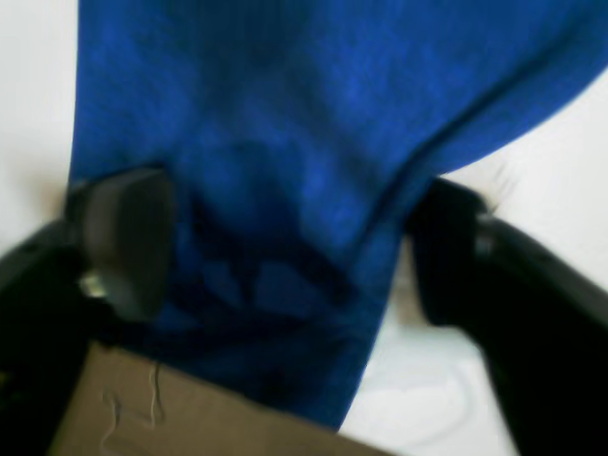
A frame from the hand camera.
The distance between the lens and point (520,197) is 4 in.
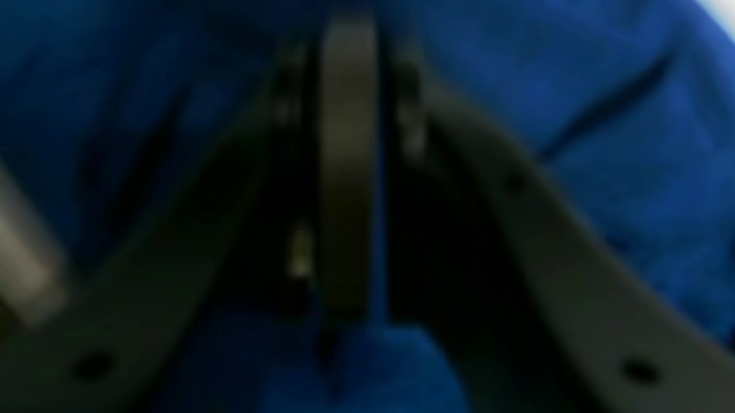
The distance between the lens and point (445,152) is 4 in.
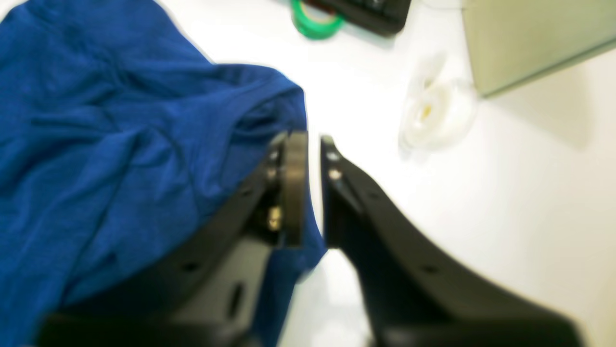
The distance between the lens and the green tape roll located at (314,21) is 9 in.
